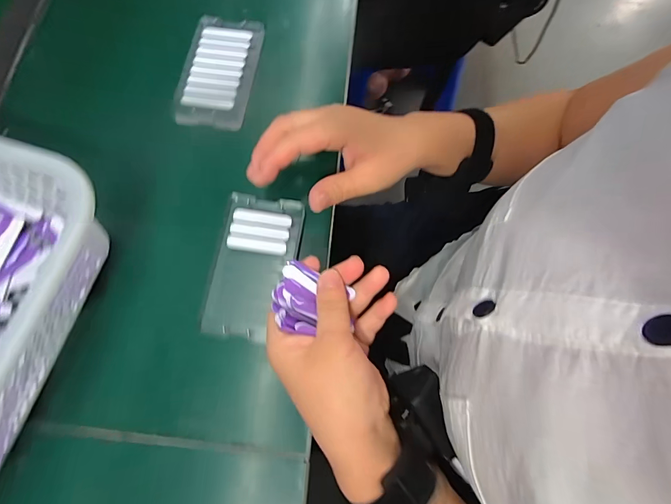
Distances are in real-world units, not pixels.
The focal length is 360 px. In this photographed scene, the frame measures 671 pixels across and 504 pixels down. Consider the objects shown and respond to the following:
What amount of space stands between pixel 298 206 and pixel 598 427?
0.802 ft

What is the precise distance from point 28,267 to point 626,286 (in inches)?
16.49

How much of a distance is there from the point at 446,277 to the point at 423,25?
1.799 feet

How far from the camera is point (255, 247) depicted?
0.30 m

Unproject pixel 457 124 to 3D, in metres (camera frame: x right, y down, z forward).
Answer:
(0.106, -0.110, 0.309)

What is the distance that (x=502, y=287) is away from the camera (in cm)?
22.2

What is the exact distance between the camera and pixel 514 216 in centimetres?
23.5

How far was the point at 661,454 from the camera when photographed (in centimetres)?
13.5

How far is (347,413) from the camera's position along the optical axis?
20.9 cm

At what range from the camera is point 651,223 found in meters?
0.17

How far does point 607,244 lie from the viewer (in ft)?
0.60

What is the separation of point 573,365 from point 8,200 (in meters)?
0.43

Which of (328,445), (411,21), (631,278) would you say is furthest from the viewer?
(411,21)

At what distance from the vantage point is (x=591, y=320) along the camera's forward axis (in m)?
0.17

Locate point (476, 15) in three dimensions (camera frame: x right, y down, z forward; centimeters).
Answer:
(25.1, -41.9, 63.4)

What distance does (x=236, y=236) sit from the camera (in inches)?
11.93

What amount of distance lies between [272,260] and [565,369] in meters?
0.21

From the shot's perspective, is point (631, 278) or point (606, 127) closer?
point (631, 278)

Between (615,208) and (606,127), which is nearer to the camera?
(615,208)

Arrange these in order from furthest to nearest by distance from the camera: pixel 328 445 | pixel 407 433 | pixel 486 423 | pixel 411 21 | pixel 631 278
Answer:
pixel 411 21, pixel 407 433, pixel 328 445, pixel 486 423, pixel 631 278

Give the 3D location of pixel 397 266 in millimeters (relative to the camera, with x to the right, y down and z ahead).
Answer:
(81, 19, 465)

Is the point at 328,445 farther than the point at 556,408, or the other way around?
the point at 328,445

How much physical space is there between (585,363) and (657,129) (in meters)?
0.13
